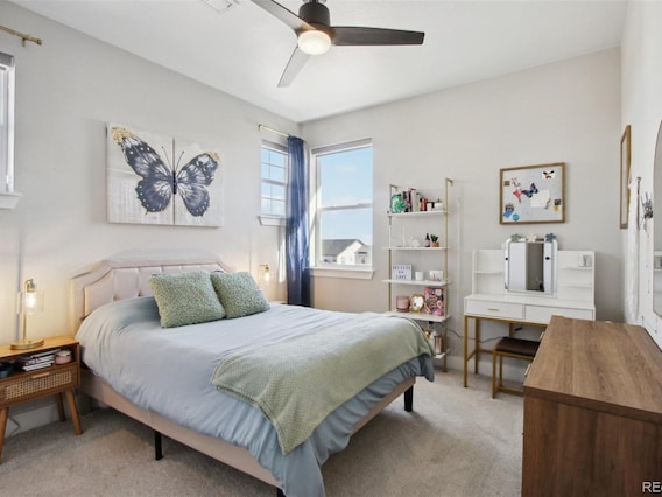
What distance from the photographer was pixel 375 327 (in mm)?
2345

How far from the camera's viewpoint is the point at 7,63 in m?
2.41

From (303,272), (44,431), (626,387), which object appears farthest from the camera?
(303,272)

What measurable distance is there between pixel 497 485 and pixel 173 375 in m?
1.79

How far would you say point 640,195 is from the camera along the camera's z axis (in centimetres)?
188

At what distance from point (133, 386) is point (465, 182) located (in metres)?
3.21

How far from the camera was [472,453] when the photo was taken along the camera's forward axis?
2.11m

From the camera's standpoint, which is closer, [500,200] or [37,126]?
[37,126]

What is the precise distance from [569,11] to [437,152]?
154cm

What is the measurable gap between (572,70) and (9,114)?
14.0 feet

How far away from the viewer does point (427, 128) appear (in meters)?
3.73

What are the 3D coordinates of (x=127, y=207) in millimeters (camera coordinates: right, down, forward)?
(-1663, -340, 2990)

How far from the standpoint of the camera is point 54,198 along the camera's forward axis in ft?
8.64

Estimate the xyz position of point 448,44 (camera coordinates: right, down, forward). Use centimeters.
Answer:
(93, -161, 279)

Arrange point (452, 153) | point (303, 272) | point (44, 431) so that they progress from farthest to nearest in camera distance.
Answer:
point (303, 272)
point (452, 153)
point (44, 431)

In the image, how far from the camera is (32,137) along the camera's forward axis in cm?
252

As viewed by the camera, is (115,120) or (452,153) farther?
(452,153)

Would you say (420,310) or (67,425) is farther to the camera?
(420,310)

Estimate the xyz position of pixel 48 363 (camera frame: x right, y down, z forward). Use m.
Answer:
(-1.78, 0.72, 2.32)

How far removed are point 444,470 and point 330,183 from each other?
340 cm

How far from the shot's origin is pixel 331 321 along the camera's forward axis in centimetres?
259

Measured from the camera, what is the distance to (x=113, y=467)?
2.07 m

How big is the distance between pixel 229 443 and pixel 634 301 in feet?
7.68
